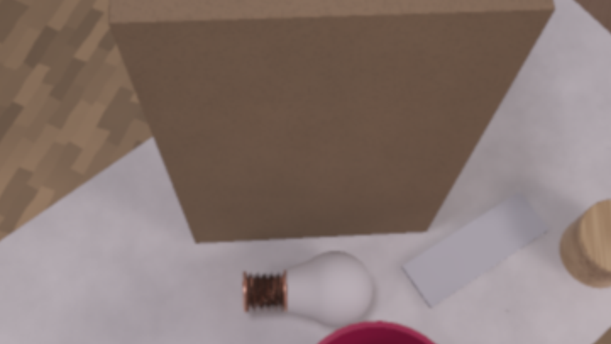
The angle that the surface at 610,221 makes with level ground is 0°.
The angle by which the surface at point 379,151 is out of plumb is 0°.
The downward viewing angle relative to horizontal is 67°.
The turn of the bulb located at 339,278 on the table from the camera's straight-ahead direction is 84°.
